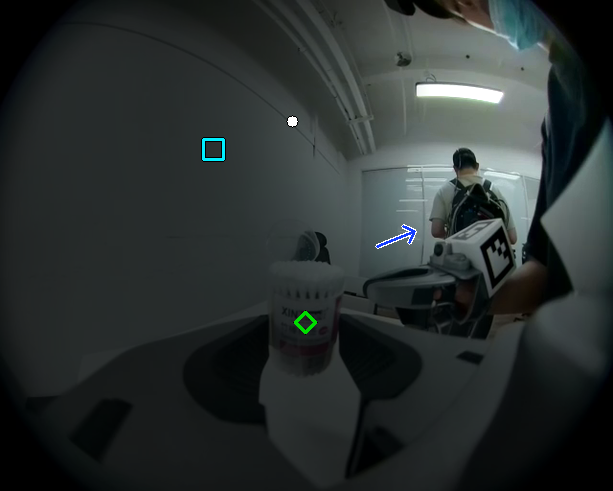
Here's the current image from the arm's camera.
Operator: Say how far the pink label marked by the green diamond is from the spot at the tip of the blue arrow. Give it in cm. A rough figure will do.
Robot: 283 cm
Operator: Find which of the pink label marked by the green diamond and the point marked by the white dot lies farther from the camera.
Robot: the point marked by the white dot
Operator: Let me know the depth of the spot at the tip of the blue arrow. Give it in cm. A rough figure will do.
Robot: 217 cm
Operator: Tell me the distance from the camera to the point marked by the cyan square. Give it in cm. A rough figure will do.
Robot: 62 cm
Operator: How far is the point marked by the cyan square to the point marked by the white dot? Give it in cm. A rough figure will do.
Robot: 98 cm
